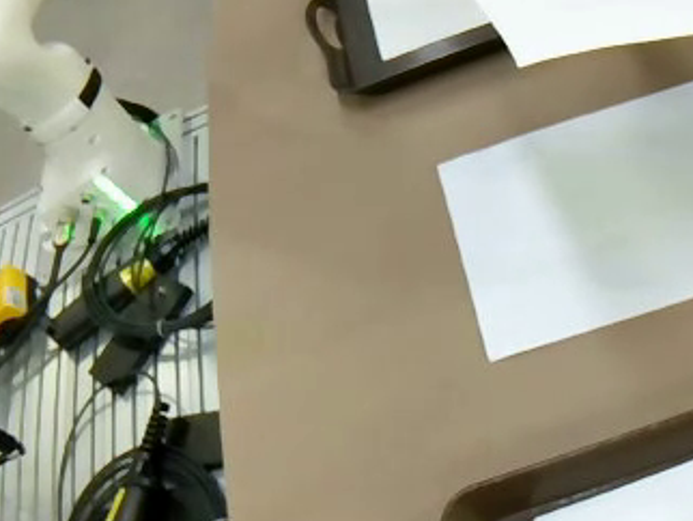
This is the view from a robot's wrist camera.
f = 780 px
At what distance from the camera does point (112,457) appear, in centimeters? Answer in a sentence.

Point (112,457) is at a depth of 83.1 cm.

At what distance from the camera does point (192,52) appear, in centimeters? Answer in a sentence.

Point (192,52) is at a depth of 280.6 cm.

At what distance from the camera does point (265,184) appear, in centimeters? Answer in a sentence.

Point (265,184) is at a depth of 76.3 cm.

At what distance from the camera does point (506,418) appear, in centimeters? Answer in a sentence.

Point (506,418) is at a depth of 52.4 cm.

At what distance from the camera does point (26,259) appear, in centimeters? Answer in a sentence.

Point (26,259) is at a depth of 110.4 cm.

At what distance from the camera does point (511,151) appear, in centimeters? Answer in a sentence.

Point (511,151) is at a depth of 66.4 cm.

